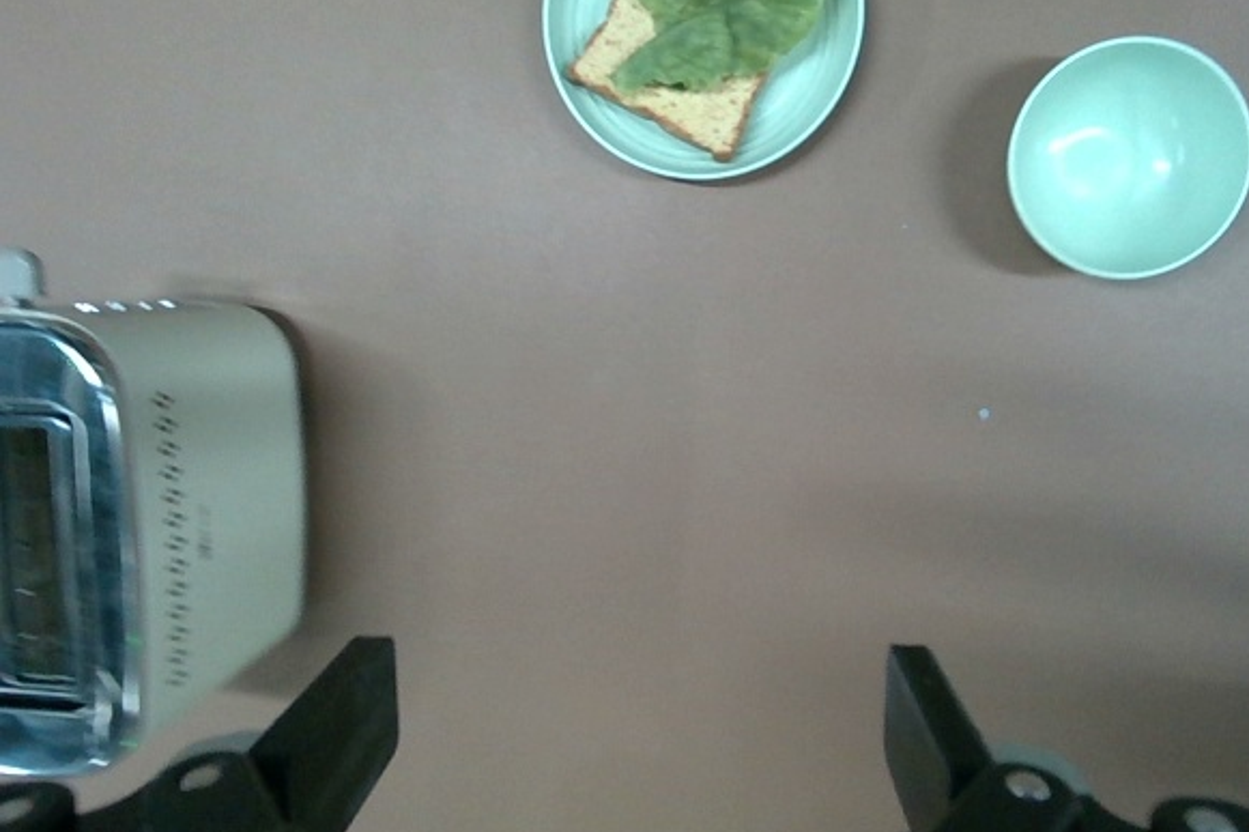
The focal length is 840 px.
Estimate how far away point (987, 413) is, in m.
0.54
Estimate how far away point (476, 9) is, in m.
0.54
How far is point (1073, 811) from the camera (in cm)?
10.2
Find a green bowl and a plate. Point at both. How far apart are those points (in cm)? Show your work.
Green bowl: at (1131, 155), depth ≈ 50.5 cm
Plate: at (815, 61), depth ≈ 52.0 cm
Difference across the image ≈ 20.1 cm
Depth difference = 52.0 − 50.5 = 1.5 cm
Distance = √(difference across the image² + depth difference²) = √(20.1² + 1.5²) = 20.2 cm
